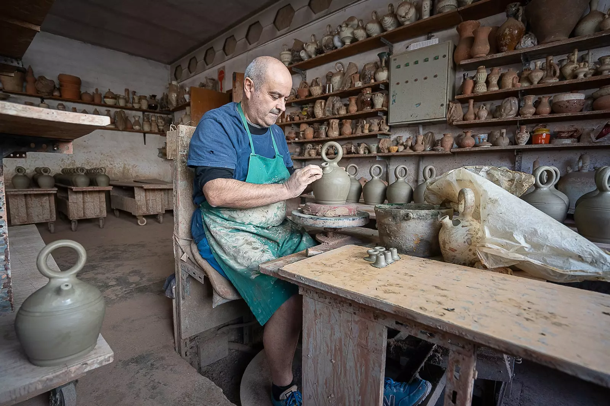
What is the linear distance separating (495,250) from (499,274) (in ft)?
0.30

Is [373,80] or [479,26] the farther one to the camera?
[373,80]

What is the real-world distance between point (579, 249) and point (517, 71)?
295 centimetres

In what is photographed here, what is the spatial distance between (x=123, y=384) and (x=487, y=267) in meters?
1.97

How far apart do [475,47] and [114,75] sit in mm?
8443

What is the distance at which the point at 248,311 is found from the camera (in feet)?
7.36

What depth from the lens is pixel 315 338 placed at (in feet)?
3.56

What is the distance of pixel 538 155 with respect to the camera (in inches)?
124

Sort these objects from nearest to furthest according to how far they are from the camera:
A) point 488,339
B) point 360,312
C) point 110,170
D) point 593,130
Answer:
point 488,339
point 360,312
point 593,130
point 110,170

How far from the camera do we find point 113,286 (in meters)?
2.96

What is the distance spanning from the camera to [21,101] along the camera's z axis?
21.2ft

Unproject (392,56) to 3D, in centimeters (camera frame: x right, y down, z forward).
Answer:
(114, -190, 381)

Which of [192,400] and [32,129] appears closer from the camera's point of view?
[32,129]

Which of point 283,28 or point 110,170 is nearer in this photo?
point 283,28

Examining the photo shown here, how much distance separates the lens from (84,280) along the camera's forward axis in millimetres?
3074

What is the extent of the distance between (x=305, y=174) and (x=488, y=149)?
2634mm

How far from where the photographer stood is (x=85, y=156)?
7.23 metres

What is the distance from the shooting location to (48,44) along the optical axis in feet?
22.5

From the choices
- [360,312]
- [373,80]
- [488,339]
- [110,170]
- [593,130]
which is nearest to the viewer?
[488,339]

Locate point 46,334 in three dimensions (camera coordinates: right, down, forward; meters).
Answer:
(-0.71, 0.36, 0.81)

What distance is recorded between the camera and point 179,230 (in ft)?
6.19

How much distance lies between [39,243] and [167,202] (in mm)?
3932

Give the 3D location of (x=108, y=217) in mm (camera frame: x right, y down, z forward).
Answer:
(-4444, 323, 6625)
